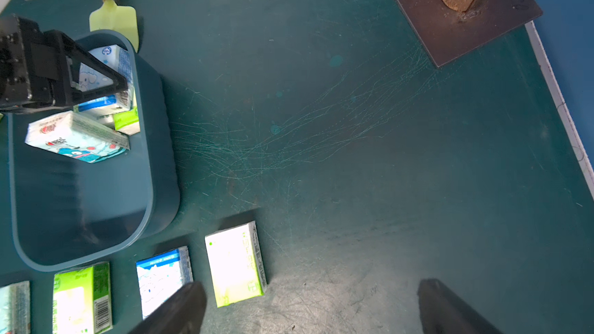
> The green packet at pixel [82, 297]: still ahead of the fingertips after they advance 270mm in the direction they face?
No
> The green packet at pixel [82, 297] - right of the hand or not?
No
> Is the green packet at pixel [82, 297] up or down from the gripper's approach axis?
Down
